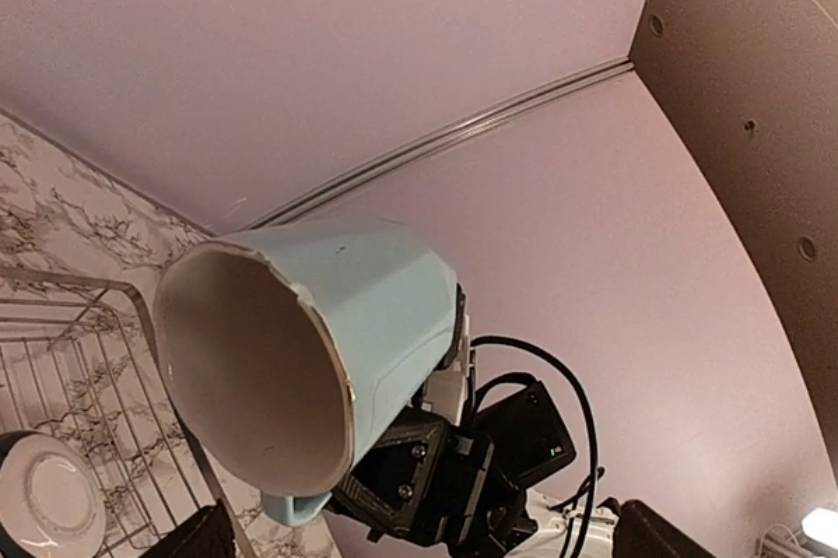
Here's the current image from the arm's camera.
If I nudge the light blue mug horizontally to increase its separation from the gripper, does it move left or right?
left
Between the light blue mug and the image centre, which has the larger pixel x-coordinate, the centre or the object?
the centre
